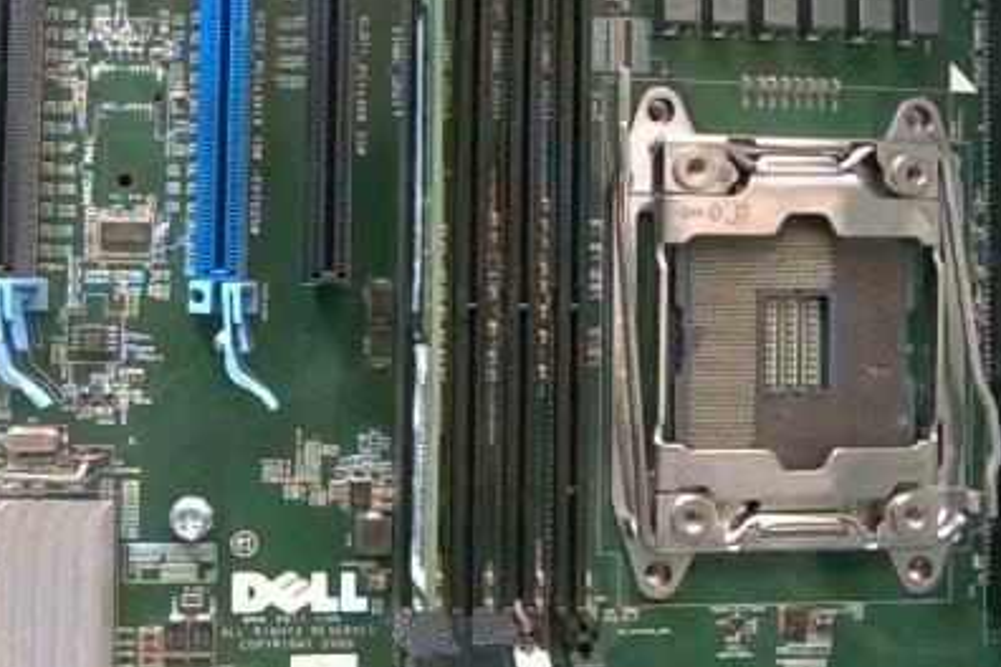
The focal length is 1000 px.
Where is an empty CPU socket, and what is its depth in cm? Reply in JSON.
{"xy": [797, 332], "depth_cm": 20.3}
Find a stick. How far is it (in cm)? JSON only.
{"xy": [425, 241], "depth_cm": 19.1}
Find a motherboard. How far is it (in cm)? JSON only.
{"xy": [264, 488], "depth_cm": 19.5}
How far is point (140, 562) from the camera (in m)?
0.193
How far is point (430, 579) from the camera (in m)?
0.183
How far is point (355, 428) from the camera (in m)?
0.197
